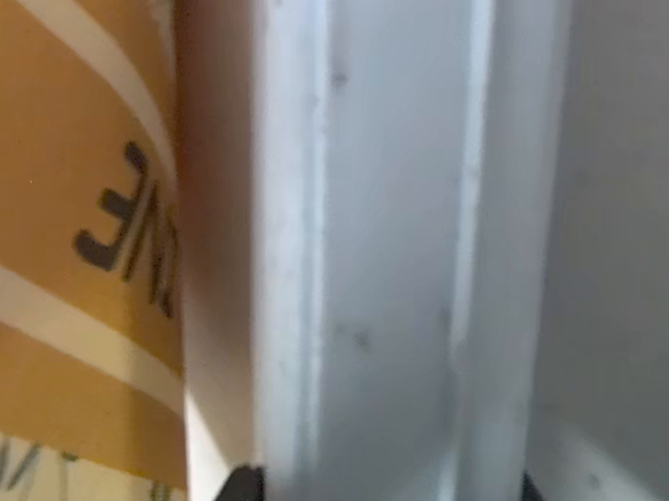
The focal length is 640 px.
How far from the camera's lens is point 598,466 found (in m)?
0.10

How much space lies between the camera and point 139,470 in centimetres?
18.1

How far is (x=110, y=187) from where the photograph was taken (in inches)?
6.19

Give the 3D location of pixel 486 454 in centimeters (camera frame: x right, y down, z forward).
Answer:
(1.6, 1.9, 7.1)

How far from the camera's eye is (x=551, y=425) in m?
0.11

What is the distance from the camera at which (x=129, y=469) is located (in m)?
0.18

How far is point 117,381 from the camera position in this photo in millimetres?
170

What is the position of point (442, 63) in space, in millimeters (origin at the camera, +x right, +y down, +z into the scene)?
(10, -16, 56)

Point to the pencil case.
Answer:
(388, 63)

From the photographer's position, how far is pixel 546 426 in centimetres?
11.2

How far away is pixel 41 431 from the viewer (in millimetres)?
151
